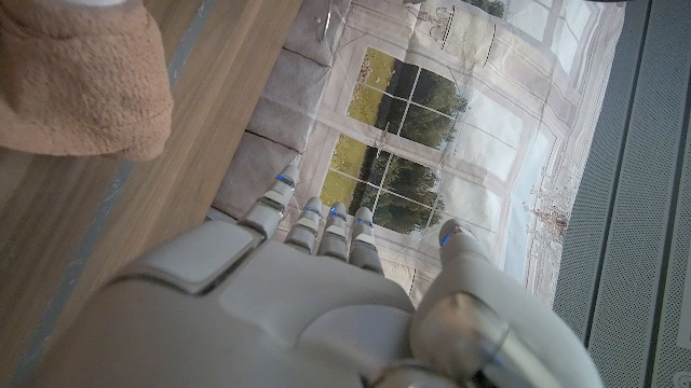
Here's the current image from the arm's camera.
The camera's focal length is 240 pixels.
farther from viewpoint the spot at (x=418, y=288) vs the wrap located at (x=82, y=80) ... The spot at (x=418, y=288)
the spot at (x=403, y=38) depth estimate ... 540 mm
depth of the spot at (x=600, y=244) ... 1192 mm
sensor-to-spot at (x=226, y=171) distance ... 483 mm
